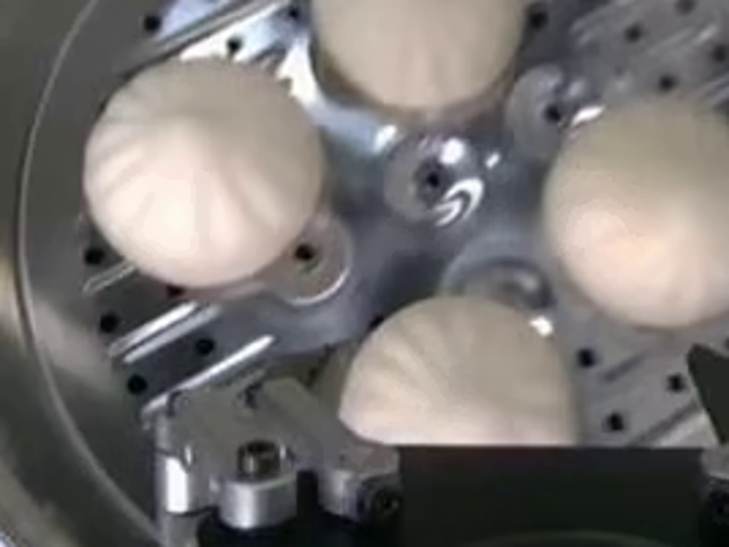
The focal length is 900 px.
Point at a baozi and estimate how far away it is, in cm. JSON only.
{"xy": [458, 363], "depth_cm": 26.9}
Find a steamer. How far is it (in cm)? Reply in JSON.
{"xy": [12, 58], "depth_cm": 28.9}
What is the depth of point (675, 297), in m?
0.287
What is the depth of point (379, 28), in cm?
30.0
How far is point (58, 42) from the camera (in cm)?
30.9
